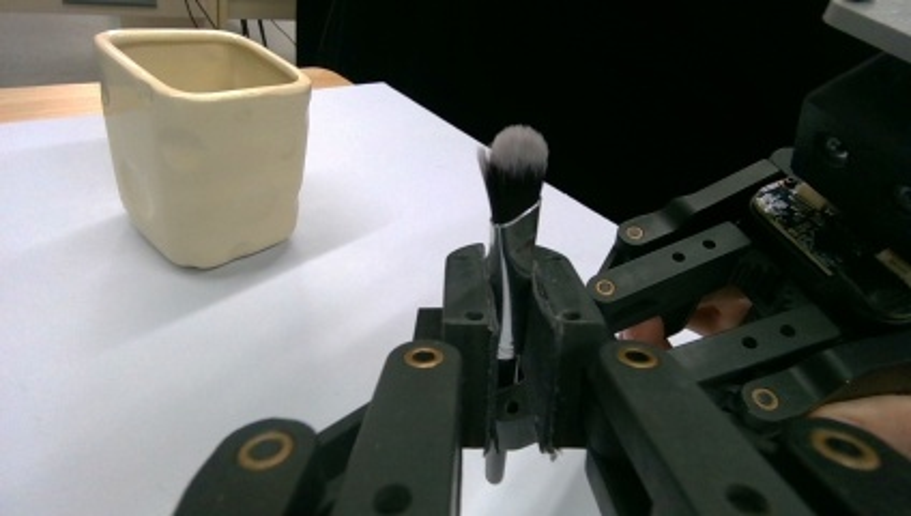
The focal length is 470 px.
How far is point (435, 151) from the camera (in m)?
0.477
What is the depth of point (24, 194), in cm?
27.0
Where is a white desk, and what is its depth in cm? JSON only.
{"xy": [129, 355], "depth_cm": 21.5}
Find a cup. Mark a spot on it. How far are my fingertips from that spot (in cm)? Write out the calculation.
Where the fingertips would meet: pixel (498, 284), depth ≈ 11.2 cm
Cup: pixel (203, 138), depth ≈ 21.0 cm
Ahead = object depth − fingertip depth = 21.0 − 11.2 = 9.8 cm
Right of the fingertips ≈ -12.5 cm
Down from the fingertips ≈ -6.0 cm
Total distance = √(ahead² + right² + down²) = √(9.8² + (-12.5)² + (-6.0)²) = 17.0 cm
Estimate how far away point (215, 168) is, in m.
0.223
